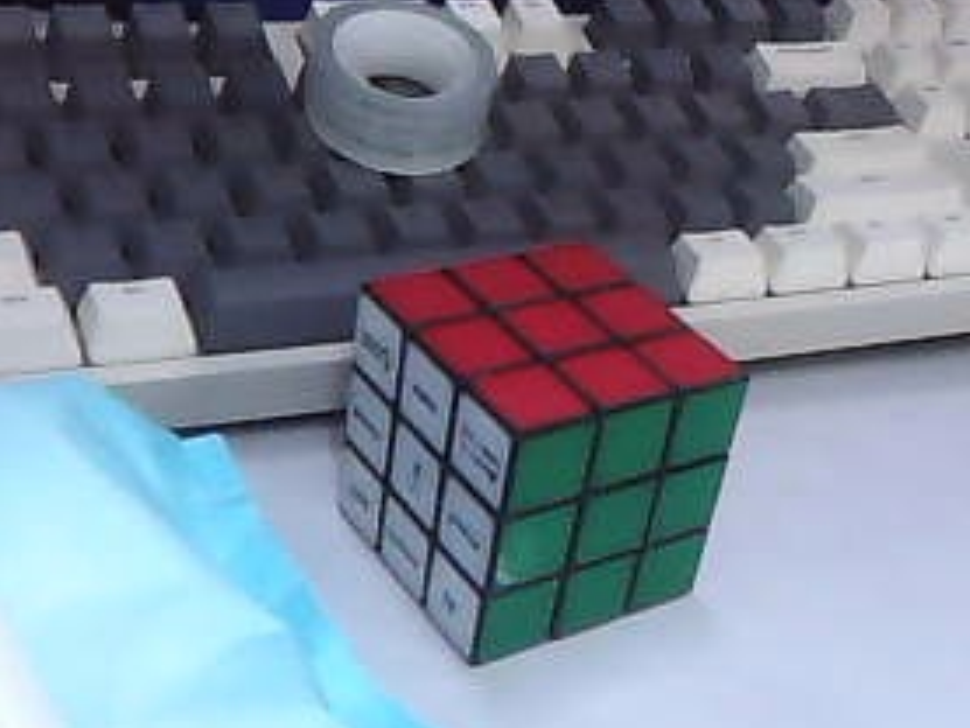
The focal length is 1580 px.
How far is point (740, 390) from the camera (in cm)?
31.1
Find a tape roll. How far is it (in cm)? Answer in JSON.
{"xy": [400, 75], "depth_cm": 41.1}
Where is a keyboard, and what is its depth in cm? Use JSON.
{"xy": [29, 190], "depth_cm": 36.4}
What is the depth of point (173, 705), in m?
0.22
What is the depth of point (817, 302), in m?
0.40
